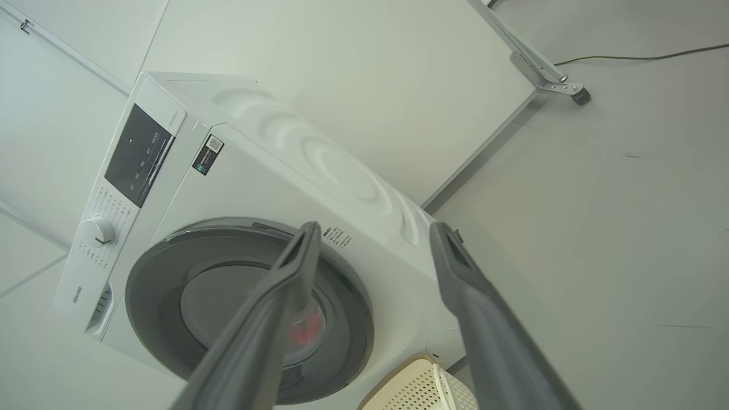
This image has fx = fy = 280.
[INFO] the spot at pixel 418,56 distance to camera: 80 centimetres
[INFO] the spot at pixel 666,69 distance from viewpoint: 55 centimetres
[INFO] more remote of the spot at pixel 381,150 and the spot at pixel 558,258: The spot at pixel 381,150
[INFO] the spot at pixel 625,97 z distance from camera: 61 centimetres
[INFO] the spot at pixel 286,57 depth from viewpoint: 78 centimetres
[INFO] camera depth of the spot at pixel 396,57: 80 centimetres
